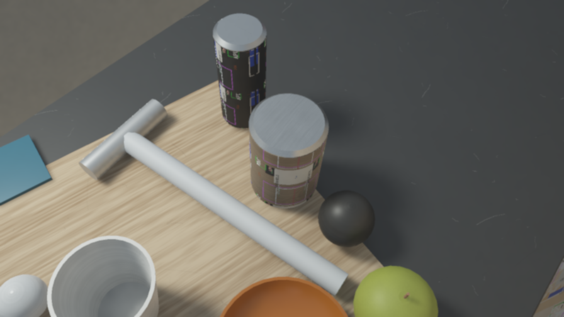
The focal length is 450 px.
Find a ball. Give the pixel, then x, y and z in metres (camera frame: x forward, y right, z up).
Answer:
(23, 297), at (0.385, -0.222, -0.119)

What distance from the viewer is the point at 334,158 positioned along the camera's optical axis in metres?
0.526

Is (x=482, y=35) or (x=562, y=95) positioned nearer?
(x=562, y=95)

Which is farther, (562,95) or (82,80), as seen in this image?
(82,80)

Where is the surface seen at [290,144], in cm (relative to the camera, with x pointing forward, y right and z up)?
(39.7, 0.8, 1.2)

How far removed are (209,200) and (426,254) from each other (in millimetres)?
232

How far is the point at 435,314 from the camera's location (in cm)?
37.9

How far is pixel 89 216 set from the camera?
1.547ft

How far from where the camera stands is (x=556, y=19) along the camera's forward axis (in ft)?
2.226

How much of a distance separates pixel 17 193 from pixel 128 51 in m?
0.542

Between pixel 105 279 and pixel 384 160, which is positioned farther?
pixel 384 160

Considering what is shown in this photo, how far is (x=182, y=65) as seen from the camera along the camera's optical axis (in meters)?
0.597

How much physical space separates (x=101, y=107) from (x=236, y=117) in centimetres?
17.5

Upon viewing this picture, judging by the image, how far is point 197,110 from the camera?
0.553 metres

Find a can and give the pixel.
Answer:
(286, 149)

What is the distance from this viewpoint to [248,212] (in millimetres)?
454

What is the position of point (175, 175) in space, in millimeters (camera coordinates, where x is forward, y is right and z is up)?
(475, -113, -18)

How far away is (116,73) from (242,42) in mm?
235

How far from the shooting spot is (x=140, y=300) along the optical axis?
0.423 metres

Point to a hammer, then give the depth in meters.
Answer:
[208,195], 0.463 meters
